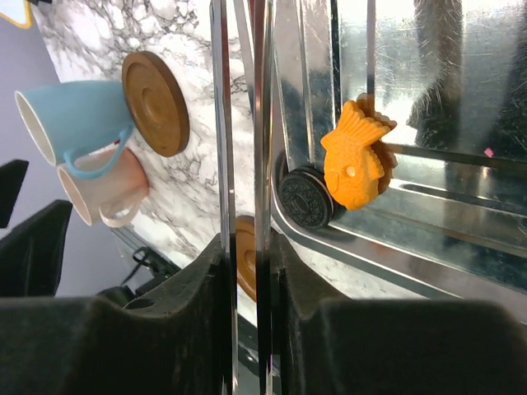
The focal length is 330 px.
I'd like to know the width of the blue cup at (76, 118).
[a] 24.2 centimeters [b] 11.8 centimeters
[b]
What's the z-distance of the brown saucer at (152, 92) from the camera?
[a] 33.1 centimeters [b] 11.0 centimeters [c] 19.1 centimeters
[a]
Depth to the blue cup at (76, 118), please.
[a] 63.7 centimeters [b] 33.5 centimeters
[b]
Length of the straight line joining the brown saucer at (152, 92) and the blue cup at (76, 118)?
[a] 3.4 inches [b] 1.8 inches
[a]
